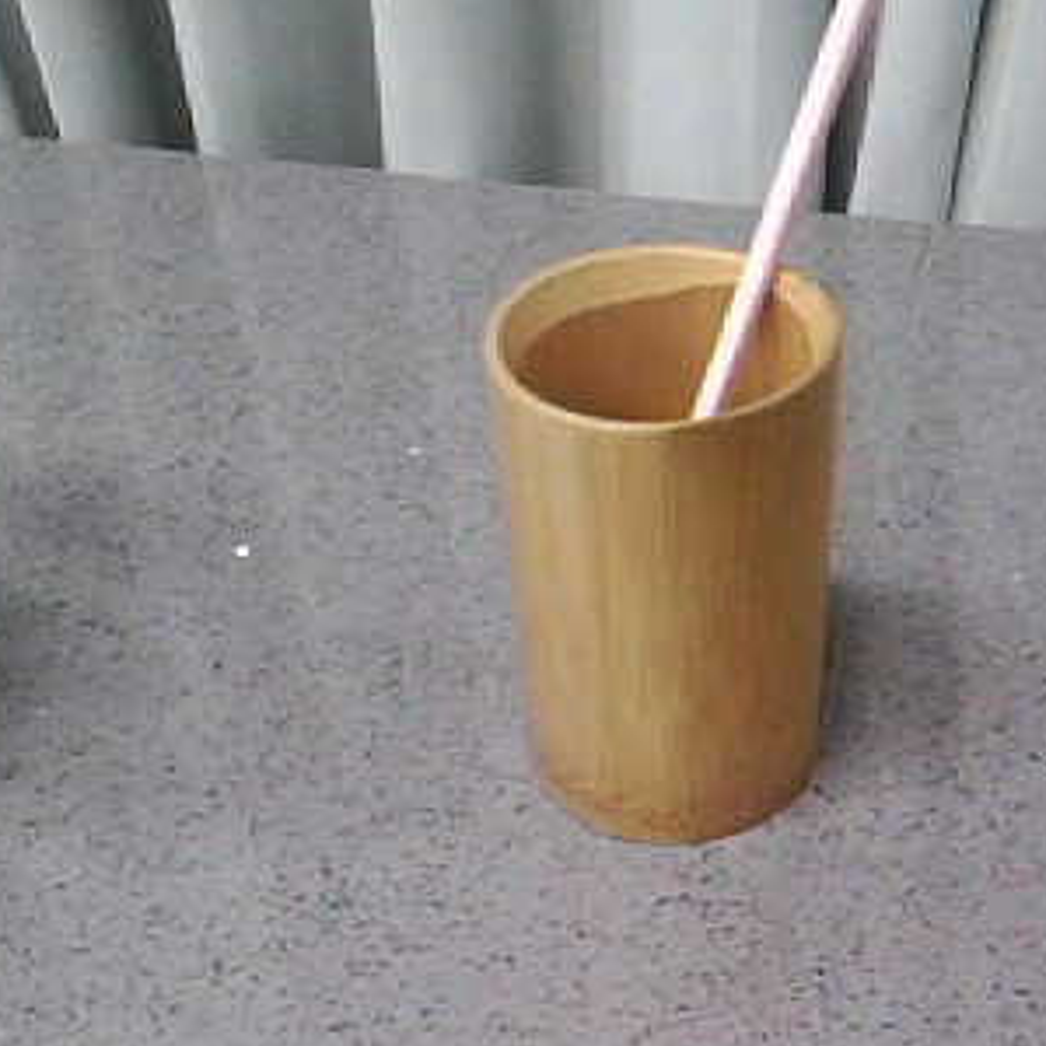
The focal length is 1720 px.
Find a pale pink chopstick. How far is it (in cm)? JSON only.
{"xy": [841, 78], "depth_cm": 39.7}
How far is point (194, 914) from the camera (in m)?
0.430
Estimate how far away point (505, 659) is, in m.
0.503
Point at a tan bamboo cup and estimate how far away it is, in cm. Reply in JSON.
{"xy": [669, 533], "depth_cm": 37.3}
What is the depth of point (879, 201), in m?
0.706
